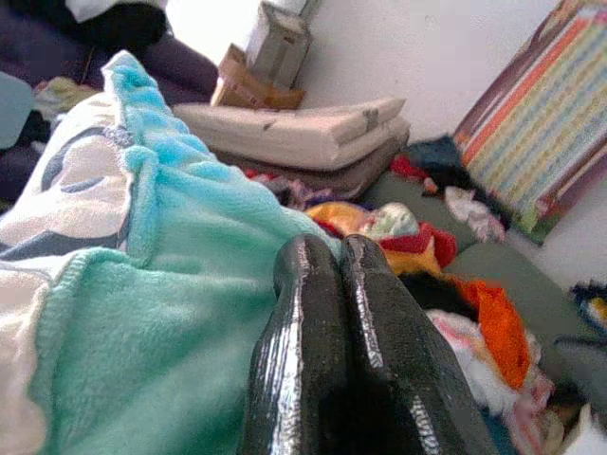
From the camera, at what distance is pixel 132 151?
0.14 m

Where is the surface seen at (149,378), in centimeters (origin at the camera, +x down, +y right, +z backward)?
(3.0, -3.1, -7.5)

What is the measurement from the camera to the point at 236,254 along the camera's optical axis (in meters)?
0.12

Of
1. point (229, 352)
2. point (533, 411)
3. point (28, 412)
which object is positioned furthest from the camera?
point (533, 411)

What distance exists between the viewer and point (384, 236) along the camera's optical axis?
867 millimetres

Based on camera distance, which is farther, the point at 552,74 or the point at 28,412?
the point at 552,74

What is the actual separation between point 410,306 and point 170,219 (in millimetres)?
78

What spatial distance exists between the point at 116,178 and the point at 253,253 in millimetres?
58

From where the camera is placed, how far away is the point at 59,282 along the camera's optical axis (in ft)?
0.25

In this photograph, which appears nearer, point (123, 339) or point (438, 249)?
point (123, 339)

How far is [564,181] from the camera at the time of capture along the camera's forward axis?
4.198 feet

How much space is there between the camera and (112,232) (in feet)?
0.36

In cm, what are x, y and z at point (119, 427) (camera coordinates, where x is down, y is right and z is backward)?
(3.6, -3.3, -6.8)

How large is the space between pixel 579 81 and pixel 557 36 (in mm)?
201

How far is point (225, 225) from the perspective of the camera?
11.8 centimetres

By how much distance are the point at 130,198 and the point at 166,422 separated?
7.1 cm

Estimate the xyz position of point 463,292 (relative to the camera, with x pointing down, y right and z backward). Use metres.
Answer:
(0.152, 0.353, -0.859)

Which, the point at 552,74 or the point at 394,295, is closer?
the point at 394,295

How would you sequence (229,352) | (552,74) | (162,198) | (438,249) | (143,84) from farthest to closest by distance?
(552,74)
(438,249)
(143,84)
(162,198)
(229,352)

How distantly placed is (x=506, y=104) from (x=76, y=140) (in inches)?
62.93

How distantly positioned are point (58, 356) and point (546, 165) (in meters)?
1.54

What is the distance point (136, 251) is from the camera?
10.1 cm

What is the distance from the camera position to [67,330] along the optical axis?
0.242ft
